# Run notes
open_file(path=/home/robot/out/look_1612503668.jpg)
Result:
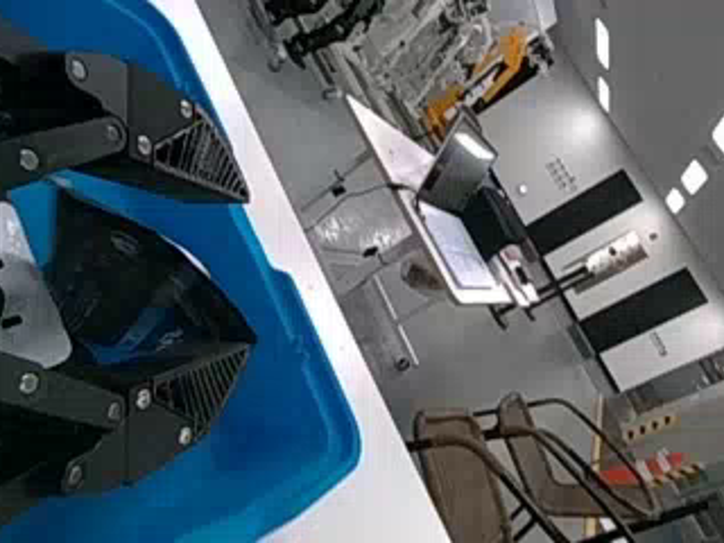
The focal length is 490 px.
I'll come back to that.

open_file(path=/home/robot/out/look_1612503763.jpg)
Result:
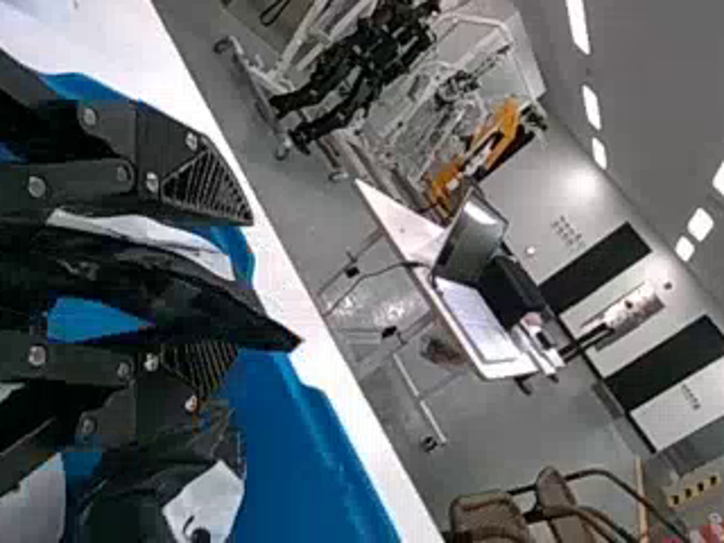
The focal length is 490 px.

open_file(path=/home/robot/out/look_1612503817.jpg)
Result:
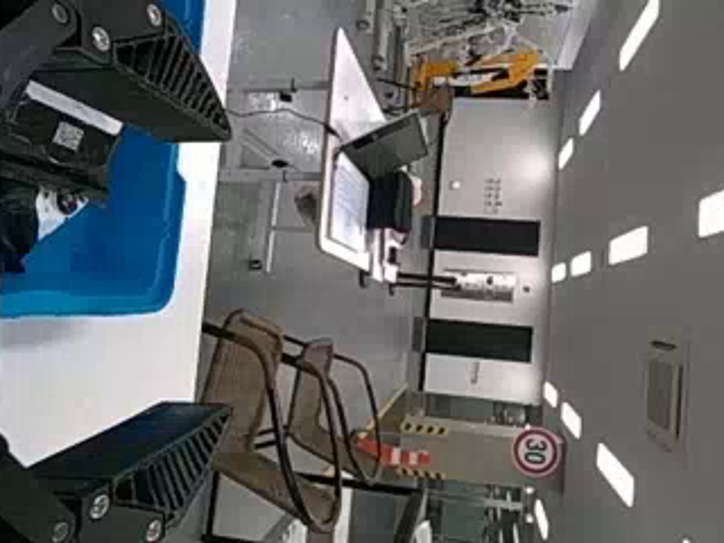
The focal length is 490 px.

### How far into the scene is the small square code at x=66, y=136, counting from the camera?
0.34 m

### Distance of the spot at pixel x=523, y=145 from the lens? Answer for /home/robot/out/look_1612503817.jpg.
8.27 m

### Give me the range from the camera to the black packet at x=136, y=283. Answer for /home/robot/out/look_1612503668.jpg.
0.21 m

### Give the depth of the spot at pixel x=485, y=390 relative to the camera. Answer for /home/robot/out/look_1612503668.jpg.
3.20 m

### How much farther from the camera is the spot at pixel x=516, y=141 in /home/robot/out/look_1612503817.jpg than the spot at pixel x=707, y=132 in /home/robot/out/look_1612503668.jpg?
3.37 m

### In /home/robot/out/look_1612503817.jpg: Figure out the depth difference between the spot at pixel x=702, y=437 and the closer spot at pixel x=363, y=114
1.61 m

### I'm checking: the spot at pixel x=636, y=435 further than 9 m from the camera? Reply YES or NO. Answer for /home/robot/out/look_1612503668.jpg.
NO

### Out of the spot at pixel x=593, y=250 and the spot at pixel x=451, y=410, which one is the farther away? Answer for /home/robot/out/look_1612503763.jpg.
the spot at pixel x=593, y=250

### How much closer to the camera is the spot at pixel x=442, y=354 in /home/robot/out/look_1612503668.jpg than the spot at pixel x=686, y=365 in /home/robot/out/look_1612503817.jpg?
0.62 m

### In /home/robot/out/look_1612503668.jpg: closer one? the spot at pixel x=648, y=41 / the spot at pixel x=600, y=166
the spot at pixel x=648, y=41

